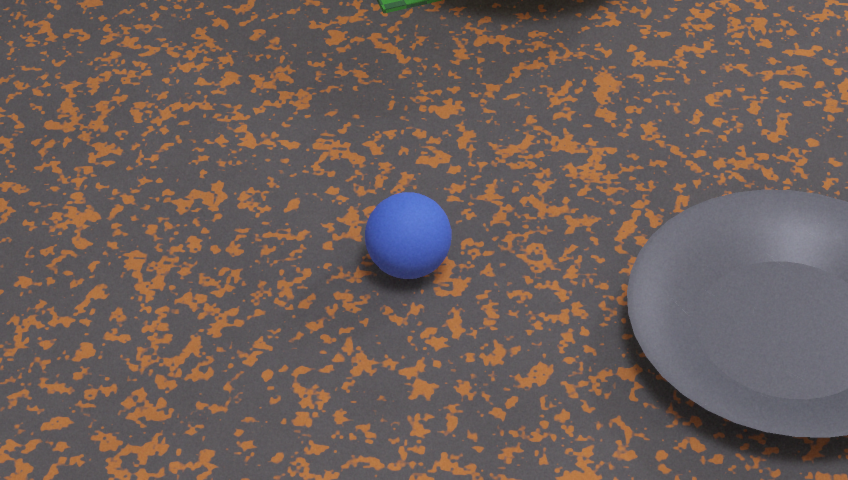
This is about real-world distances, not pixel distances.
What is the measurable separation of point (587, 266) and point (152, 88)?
252mm

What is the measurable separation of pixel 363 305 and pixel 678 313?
143 millimetres

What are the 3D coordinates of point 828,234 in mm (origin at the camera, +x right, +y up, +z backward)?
(187, 3, -819)

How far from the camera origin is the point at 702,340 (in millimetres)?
786

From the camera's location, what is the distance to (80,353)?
791mm

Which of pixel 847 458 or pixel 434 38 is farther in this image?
pixel 434 38

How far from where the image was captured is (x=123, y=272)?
825mm

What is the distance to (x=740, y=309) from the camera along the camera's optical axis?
0.799 meters

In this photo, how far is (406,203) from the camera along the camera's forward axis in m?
0.798

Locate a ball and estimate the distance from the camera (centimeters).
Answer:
(408, 235), 79.1 centimeters

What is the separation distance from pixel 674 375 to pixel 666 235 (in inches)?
3.27

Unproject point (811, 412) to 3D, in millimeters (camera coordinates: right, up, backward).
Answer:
(164, -73, -749)

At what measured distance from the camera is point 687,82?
913 millimetres

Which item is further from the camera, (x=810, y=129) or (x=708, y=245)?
(x=810, y=129)

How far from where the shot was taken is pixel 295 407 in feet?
2.521

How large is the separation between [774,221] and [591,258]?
87mm

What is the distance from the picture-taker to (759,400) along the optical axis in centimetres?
75.7

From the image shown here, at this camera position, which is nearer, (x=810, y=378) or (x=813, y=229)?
(x=810, y=378)
